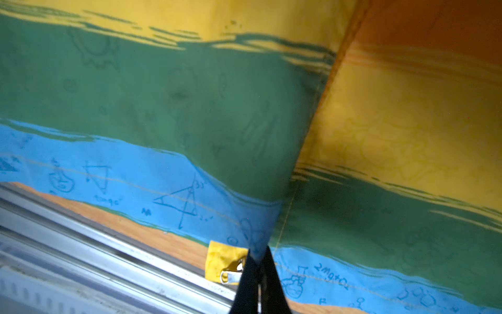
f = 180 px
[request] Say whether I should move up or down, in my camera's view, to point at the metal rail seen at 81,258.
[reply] down
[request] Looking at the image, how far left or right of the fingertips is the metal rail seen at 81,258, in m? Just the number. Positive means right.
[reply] -0.140
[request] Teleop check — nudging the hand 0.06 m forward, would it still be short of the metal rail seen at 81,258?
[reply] no
